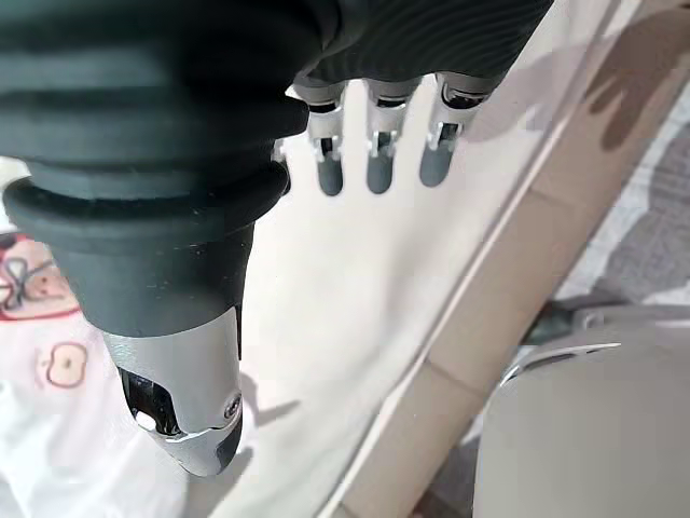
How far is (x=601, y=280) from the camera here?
0.536 metres

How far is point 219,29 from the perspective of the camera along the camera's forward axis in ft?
0.139

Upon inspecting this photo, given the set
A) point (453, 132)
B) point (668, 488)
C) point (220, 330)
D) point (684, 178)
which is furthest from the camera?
point (684, 178)

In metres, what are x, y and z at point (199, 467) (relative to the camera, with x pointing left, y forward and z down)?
(0.032, 0.086, 0.048)

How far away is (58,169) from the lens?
45 mm

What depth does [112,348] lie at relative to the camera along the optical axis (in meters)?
0.063

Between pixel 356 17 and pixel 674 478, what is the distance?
162 millimetres

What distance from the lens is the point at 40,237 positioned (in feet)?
0.160

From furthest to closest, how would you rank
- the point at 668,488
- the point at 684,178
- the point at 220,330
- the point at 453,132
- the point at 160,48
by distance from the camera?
the point at 684,178
the point at 453,132
the point at 668,488
the point at 220,330
the point at 160,48

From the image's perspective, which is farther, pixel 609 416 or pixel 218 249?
pixel 609 416

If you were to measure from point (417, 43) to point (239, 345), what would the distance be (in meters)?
0.083

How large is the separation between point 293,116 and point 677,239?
72.1 cm

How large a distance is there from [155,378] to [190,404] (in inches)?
0.39

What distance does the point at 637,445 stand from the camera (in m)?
0.121

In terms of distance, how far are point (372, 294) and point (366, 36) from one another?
0.244 m

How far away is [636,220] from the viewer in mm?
529

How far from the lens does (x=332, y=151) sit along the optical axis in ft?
0.533

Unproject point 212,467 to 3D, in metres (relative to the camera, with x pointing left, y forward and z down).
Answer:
(0.030, 0.088, 0.049)

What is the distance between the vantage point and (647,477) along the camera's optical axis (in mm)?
112

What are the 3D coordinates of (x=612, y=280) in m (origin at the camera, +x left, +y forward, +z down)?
(-0.446, 0.536, 0.007)

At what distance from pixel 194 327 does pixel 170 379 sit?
0.043ft

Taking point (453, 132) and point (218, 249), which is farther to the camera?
point (453, 132)

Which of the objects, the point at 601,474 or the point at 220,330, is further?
the point at 601,474
